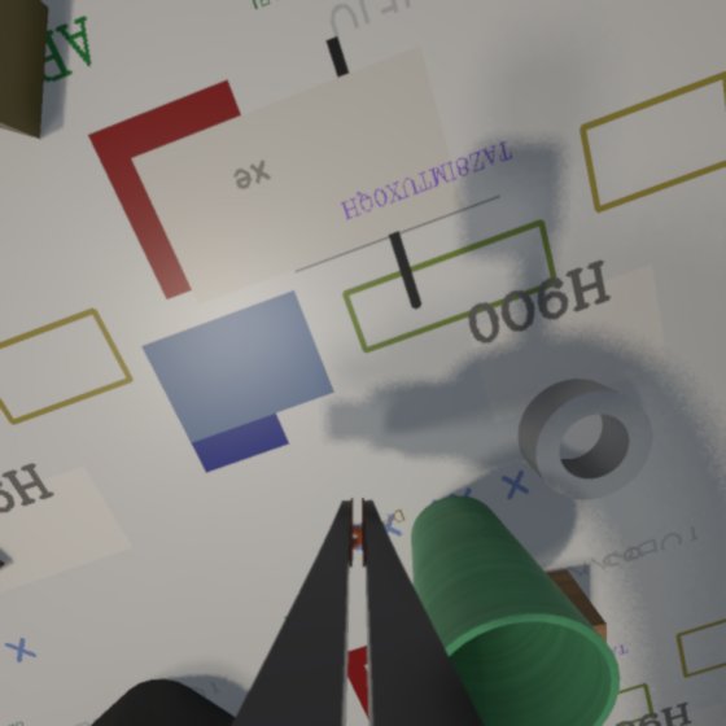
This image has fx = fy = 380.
For the cup near column 501, row 590 versus the spot at pixel column 230, row 711, closer to the camera is the cup near column 501, row 590.
Measured in 3D, the distance from the cup near column 501, row 590 to the nut near column 358, row 538 is 3.4 in.
The photo places the nut near column 358, row 538 at a depth of 7.9 in.
